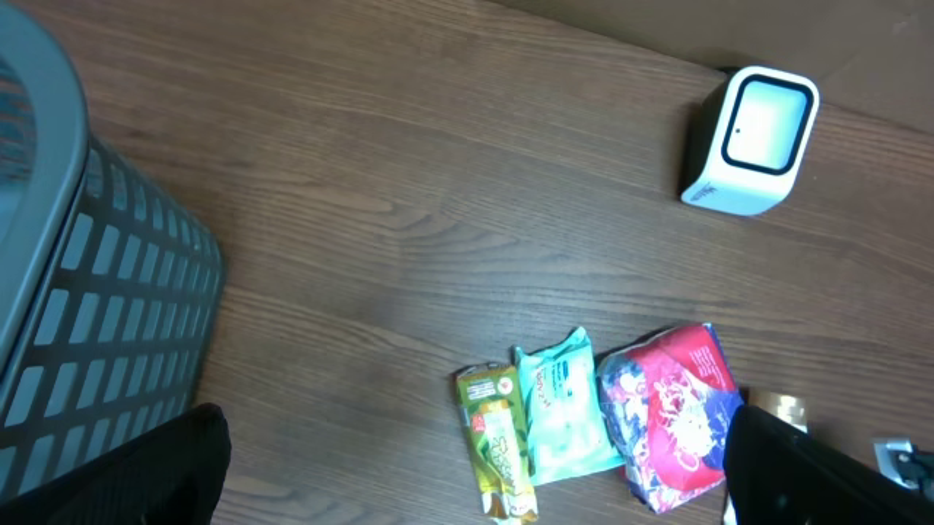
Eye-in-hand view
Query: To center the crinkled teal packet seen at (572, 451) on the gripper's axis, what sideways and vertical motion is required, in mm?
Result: 95 to the right / 271 down
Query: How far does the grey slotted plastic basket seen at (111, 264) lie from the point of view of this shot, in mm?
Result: 250
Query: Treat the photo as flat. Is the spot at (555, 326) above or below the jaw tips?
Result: above
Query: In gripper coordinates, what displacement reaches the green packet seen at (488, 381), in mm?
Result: 17 to the right / 207 down / 262 forward
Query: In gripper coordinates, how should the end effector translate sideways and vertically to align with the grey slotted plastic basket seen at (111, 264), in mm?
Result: 190 to the left / 38 down
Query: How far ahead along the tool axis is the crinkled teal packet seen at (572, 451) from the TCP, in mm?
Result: 242
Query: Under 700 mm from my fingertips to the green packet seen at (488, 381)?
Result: yes
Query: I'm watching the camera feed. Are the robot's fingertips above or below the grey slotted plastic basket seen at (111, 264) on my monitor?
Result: below
